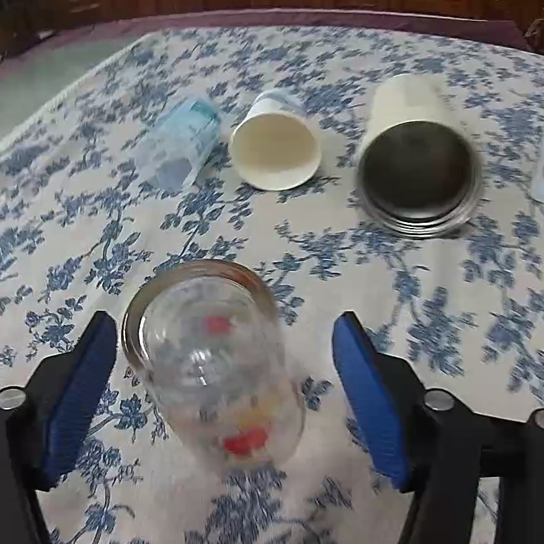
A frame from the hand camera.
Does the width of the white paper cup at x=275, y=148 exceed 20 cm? no
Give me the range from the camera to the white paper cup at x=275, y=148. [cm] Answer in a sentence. The distance between the lens and the white paper cup at x=275, y=148 is 31.7 cm.
